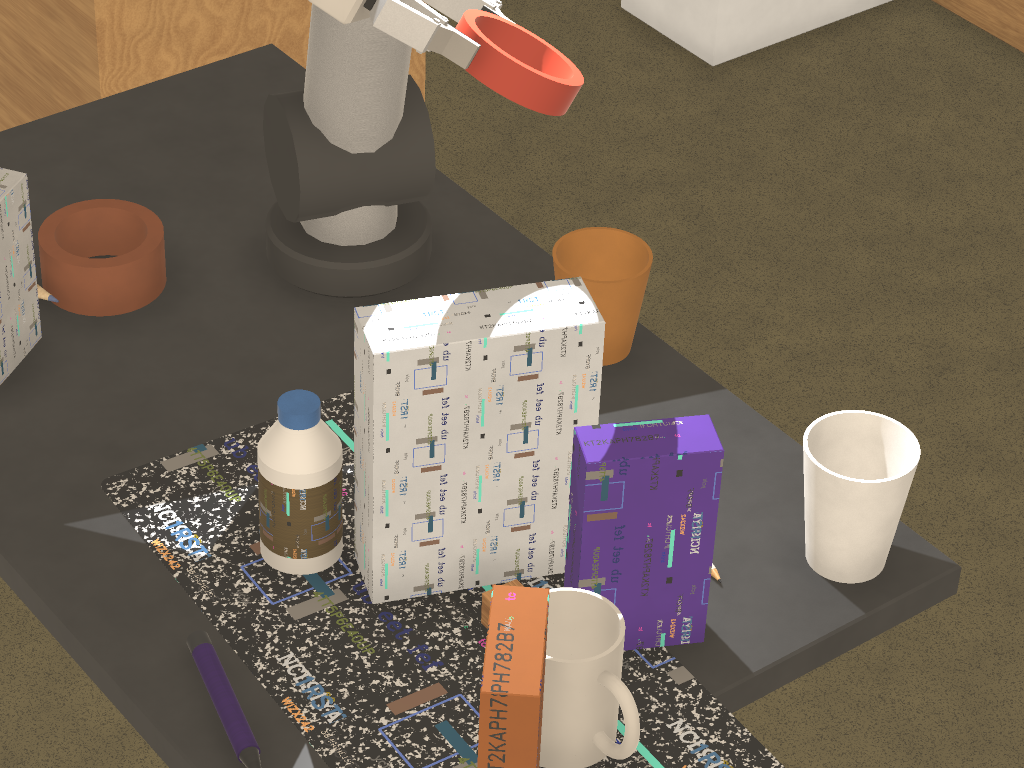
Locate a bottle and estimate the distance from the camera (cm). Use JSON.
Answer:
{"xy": [300, 488], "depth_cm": 182.2}

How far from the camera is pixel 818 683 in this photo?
2.69 meters

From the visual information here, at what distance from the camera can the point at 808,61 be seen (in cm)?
373.2

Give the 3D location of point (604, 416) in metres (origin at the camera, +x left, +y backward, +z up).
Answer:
(-0.073, -2.033, -0.026)

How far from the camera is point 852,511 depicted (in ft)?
6.01

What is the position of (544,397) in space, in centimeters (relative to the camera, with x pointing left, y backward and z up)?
(-2.2, -177.7, -0.9)

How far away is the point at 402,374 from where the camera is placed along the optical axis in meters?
1.73

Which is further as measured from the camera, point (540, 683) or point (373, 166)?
point (373, 166)

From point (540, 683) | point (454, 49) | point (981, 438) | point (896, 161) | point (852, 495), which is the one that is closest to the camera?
point (540, 683)

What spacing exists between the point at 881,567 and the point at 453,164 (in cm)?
168.0

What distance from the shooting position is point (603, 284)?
202.4cm

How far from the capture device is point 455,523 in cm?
182.3

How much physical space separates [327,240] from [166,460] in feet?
0.91

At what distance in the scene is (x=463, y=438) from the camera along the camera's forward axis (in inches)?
70.01

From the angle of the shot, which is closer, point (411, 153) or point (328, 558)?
point (328, 558)

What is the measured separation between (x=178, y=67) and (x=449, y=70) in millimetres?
674

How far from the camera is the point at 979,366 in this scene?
3150mm

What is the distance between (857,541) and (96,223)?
0.72 meters
